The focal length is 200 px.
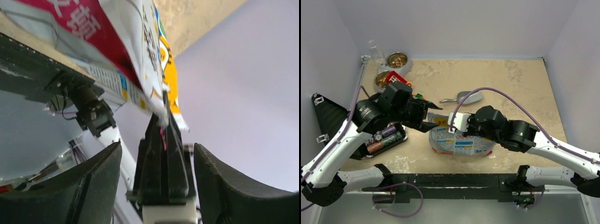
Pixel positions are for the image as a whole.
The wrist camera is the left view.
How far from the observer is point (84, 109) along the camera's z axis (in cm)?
53.9

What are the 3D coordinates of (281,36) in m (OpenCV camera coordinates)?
(0.502, -0.288, 0.714)

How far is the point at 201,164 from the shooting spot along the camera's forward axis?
0.376ft

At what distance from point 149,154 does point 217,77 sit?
617 mm

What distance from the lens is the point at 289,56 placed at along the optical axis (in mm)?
696

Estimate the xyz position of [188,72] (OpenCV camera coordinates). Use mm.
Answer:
(160, -156, 796)

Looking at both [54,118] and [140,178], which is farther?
[54,118]

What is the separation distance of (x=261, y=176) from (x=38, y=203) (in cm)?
77.5

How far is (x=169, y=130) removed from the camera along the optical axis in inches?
9.31

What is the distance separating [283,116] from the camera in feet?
2.214

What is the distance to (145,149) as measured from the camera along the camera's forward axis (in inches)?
10.71

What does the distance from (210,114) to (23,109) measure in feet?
1.934

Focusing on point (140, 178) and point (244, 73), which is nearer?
point (140, 178)

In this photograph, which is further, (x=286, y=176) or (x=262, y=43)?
(x=262, y=43)

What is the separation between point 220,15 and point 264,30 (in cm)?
18.7

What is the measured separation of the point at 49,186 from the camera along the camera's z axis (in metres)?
0.075

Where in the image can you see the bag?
[126,42]

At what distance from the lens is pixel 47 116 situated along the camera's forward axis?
0.621 metres
